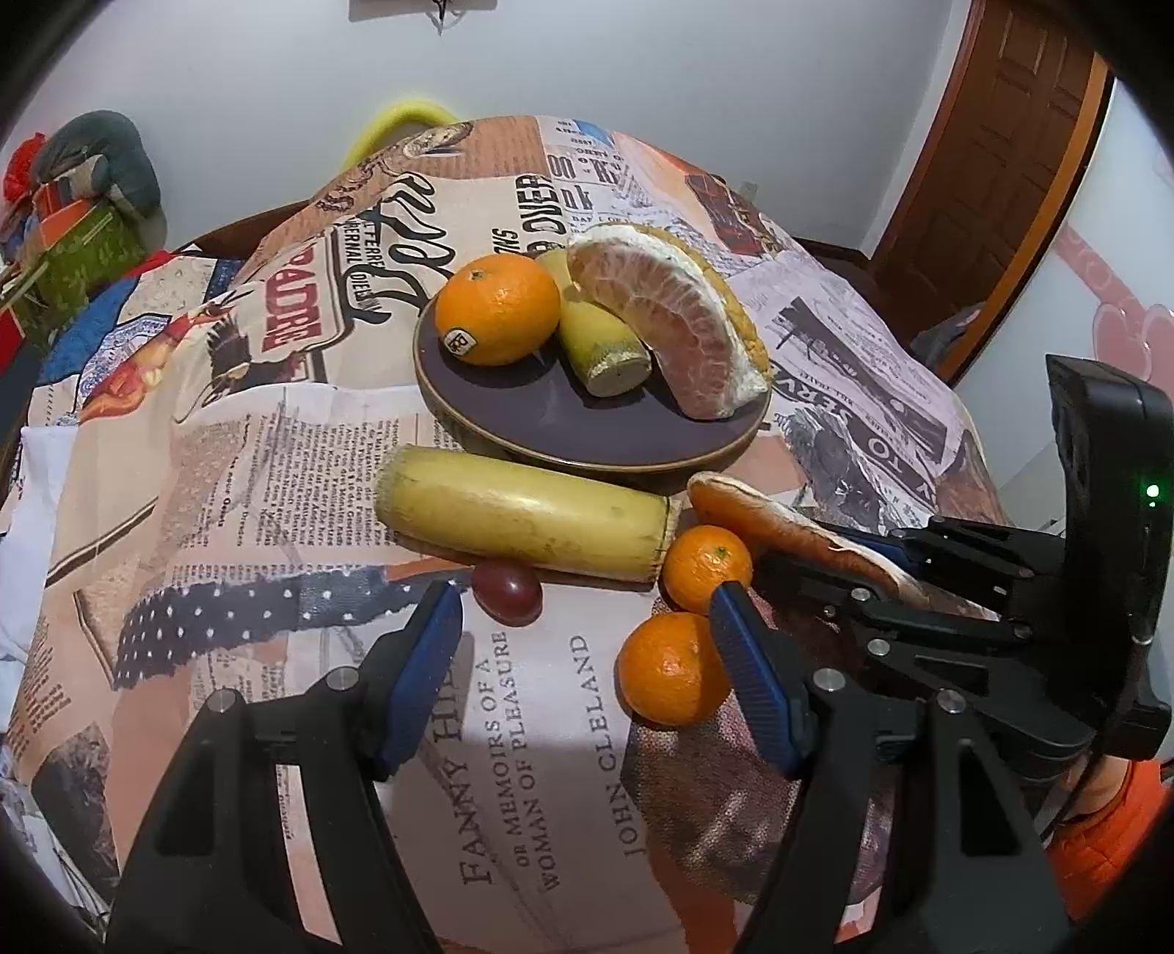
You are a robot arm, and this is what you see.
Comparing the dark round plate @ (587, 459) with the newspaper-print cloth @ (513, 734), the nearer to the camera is the newspaper-print cloth.
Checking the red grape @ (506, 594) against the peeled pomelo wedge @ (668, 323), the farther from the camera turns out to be the peeled pomelo wedge.
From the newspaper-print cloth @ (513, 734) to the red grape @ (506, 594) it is 48mm.
